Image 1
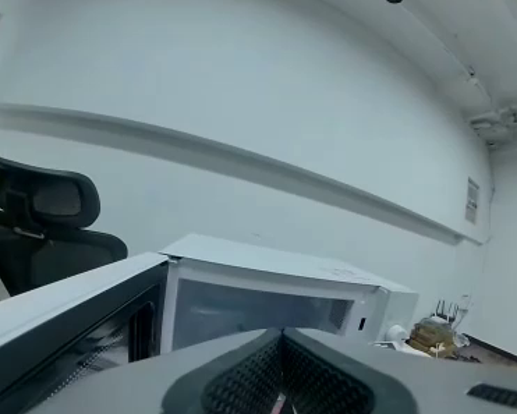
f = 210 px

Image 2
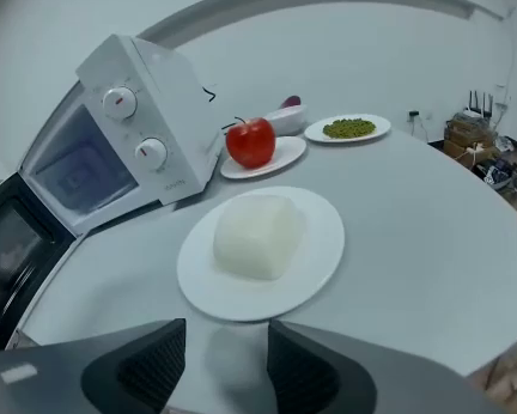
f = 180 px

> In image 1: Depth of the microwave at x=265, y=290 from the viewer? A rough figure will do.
28 cm
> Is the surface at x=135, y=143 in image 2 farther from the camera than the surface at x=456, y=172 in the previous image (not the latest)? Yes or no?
no
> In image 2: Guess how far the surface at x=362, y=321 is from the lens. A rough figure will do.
10 cm
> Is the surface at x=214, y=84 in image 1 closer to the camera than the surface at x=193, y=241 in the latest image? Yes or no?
no
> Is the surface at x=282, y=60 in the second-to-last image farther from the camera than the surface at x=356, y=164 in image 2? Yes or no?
yes
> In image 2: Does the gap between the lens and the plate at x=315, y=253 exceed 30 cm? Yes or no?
no
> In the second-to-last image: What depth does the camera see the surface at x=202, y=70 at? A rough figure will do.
121 cm
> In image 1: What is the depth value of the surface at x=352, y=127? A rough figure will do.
145 cm
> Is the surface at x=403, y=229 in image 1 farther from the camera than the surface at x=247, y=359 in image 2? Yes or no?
yes
